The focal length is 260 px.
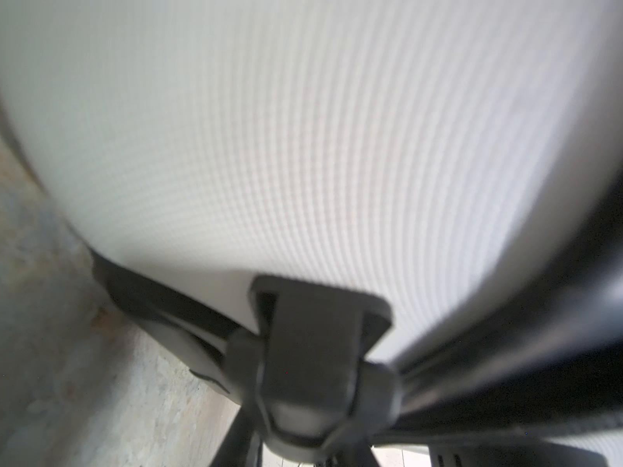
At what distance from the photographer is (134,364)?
9.1 cm

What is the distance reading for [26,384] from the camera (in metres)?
0.05

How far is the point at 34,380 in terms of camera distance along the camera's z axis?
55 mm

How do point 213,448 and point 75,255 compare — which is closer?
point 75,255

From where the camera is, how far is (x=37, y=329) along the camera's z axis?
0.181ft

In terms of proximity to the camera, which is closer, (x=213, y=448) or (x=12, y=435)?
(x=12, y=435)

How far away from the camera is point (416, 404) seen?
6.9cm

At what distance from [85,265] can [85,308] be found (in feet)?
0.04

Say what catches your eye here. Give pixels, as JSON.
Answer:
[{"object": "handle", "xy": [170, 308]}]

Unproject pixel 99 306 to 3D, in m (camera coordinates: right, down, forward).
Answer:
(-0.065, 0.021, 0.074)

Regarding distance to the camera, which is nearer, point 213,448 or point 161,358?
point 161,358

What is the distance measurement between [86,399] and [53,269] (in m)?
0.04

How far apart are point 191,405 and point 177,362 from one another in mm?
38

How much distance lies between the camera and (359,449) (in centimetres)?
6.1

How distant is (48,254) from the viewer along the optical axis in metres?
0.06

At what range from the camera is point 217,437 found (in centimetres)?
19.5

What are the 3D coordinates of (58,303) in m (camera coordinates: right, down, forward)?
(-0.064, 0.017, 0.060)
